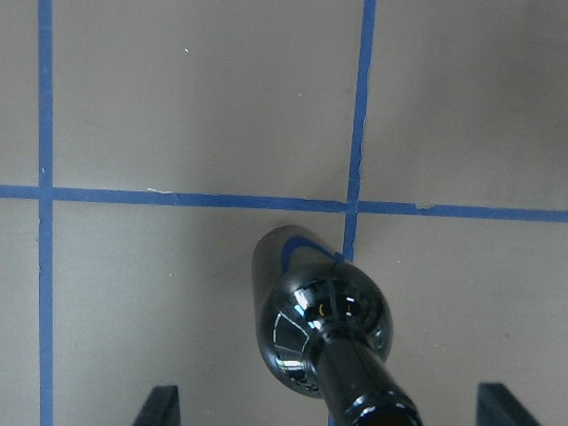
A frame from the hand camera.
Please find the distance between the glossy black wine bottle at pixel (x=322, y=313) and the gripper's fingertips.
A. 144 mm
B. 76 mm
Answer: B. 76 mm
